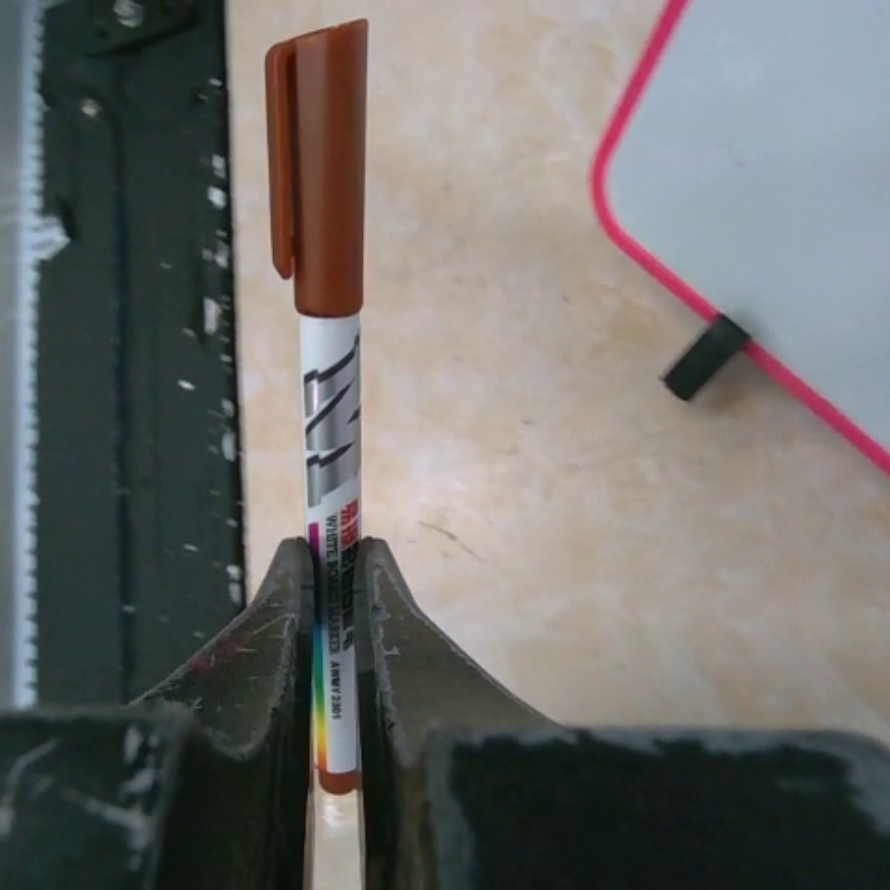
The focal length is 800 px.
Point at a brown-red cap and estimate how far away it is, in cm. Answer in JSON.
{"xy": [316, 63], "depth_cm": 11.0}
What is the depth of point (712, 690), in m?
0.285
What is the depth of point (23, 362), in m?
0.425
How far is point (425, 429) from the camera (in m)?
0.341
